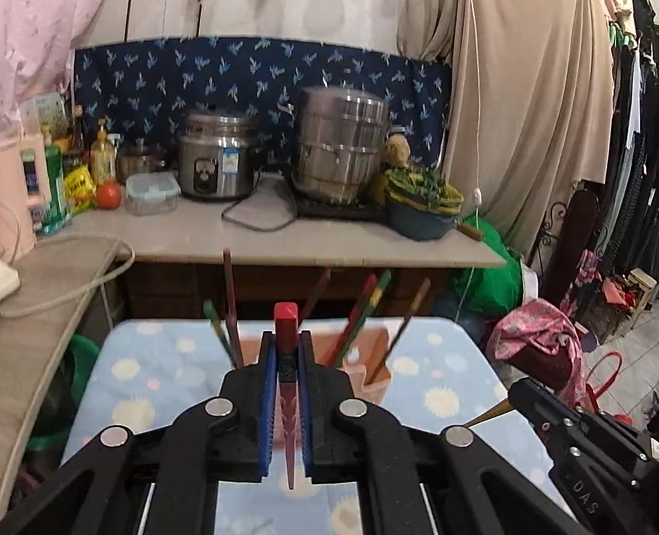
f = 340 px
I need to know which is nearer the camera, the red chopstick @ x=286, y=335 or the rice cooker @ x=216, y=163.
red chopstick
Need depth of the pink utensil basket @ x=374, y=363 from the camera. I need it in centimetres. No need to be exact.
42
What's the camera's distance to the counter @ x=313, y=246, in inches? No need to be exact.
33
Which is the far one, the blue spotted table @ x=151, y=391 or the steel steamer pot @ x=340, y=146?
steel steamer pot
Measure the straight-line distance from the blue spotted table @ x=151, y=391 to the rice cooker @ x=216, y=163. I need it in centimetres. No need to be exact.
67
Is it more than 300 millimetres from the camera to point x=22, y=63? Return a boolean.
True
